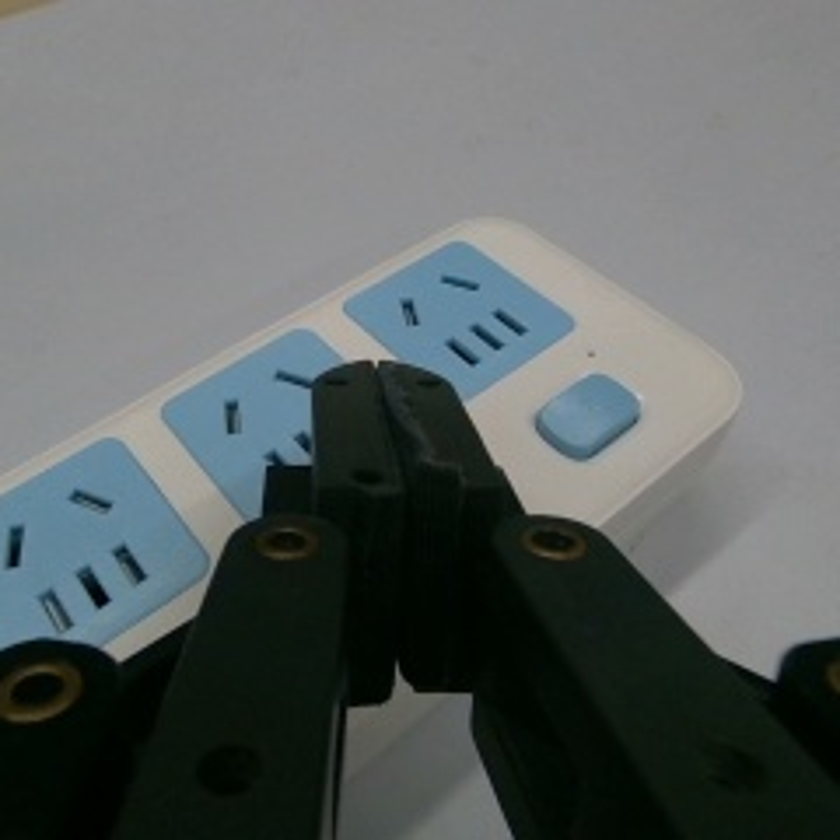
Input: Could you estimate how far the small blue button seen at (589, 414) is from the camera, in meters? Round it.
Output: 0.13
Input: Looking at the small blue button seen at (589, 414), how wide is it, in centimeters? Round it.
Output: 1
